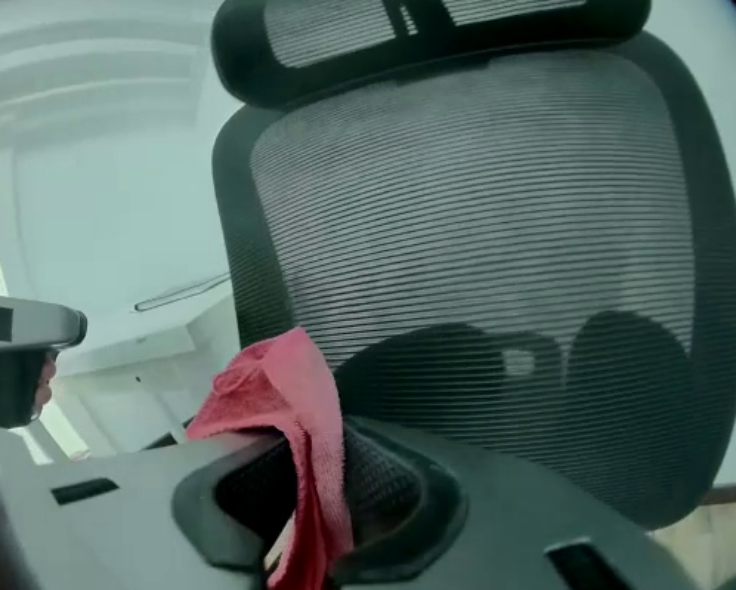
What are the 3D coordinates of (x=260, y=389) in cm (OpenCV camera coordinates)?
(-4.6, 4.1, 8.4)

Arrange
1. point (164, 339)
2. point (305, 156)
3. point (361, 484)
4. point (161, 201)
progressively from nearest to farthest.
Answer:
point (361, 484) → point (164, 339) → point (305, 156) → point (161, 201)

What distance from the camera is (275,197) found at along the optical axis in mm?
201

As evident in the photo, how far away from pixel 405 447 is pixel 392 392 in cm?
10.3

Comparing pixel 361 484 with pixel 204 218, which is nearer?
pixel 361 484

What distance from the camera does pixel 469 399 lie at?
15.2 cm

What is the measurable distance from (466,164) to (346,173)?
0.094 metres

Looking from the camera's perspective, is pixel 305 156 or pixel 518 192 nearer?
pixel 518 192

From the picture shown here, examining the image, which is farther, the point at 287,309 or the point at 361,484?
the point at 287,309

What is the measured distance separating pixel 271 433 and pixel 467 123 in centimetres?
22.7

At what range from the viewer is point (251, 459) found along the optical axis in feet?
0.176

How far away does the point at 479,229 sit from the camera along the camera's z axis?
0.148 m

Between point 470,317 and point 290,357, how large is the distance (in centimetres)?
12.3

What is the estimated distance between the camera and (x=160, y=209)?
0.706m

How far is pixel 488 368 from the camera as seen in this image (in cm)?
14.9

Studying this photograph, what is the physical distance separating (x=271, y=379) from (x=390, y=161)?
172 millimetres

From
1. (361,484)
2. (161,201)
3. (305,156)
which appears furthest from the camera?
(161,201)

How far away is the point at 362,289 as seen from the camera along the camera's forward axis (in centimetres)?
17.5

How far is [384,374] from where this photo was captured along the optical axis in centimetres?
16.7

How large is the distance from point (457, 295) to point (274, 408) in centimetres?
13.3

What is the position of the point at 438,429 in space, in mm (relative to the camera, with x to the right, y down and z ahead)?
(58, 105, 159)

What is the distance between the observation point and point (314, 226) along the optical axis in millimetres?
189

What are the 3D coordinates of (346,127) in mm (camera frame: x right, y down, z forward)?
(-14, -147, 172)
